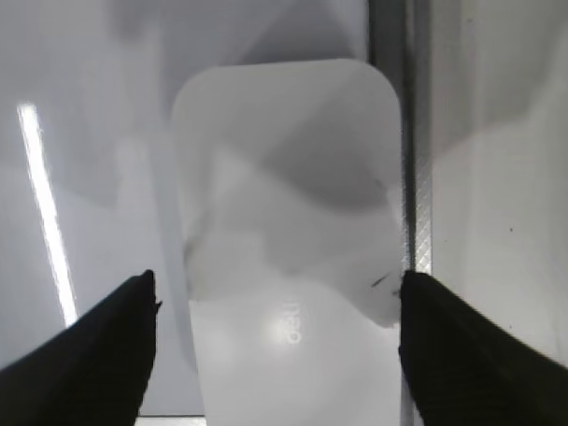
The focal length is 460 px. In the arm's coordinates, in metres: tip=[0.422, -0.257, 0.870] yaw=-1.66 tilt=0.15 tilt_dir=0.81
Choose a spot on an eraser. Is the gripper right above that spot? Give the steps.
Eraser: pixel (292, 252)
Going straight down, the gripper lands at: (279, 279)
Error right in the image ~ 0.003 m
Error up in the image ~ 0.008 m
Image right, in the arm's axes = (cos(yaw), sin(yaw)) = (cos(-1.66), sin(-1.66)) = (-0.089, -0.996)
Image up, in the arm's axes = (-sin(yaw), cos(yaw)) = (0.996, -0.089)
Move = error right * image right + error up * image up = 0.003 * (-0.089, -0.996) + 0.008 * (0.996, -0.089) = (0.008, -0.004) m
New position = tip + move = (0.422, -0.257) + (0.008, -0.004) = (0.430, -0.261) m
Distance to move = sqrt(0.008**2 + (-0.004)**2) = 0.009 m
Lined up (within 0.02 m)? 0.009 < 0.02, so yes
